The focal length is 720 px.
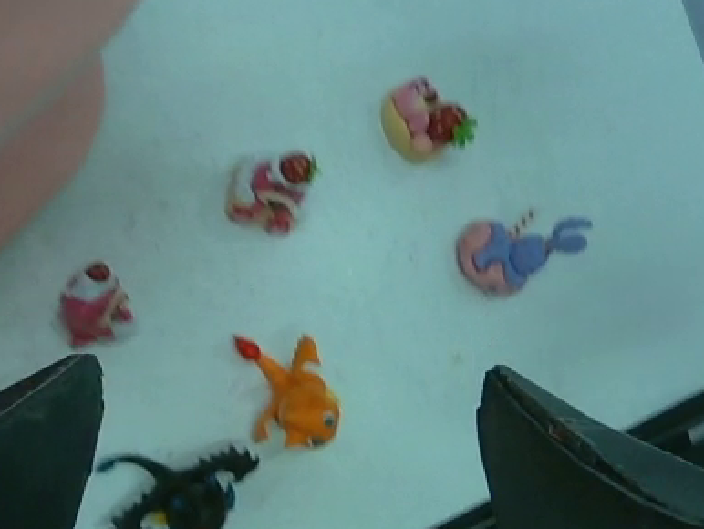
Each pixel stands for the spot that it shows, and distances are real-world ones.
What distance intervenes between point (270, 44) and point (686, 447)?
0.490m

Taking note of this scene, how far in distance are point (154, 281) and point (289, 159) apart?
0.118 metres

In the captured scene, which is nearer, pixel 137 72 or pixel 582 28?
pixel 137 72

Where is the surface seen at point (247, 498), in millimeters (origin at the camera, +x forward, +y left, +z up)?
(456, 68, -152)

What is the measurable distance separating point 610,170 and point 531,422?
24.04 inches

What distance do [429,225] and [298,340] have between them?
14.7 centimetres

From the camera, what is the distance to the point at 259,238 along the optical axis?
0.501m

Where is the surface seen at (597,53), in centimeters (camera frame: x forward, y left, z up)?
(70.3, -23.3, 20.0)

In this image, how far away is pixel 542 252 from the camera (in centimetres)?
54.4

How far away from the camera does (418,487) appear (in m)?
0.514

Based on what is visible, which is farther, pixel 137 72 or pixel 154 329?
pixel 137 72

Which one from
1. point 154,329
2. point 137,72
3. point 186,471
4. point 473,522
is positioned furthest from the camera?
point 473,522

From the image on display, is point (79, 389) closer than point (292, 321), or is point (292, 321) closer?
point (79, 389)

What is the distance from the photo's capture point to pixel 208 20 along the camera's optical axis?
20.50 inches

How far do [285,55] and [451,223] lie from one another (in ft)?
0.599

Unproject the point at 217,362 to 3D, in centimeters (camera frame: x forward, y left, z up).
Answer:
(46.7, 8.9, -6.4)

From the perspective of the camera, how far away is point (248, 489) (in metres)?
0.458

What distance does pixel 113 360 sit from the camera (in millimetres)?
437

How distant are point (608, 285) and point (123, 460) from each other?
436mm

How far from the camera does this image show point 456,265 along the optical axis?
0.572 m

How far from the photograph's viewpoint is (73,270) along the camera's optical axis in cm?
43.8

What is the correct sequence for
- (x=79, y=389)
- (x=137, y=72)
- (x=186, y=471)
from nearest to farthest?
(x=79, y=389)
(x=186, y=471)
(x=137, y=72)

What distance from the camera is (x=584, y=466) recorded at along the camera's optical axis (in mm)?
91
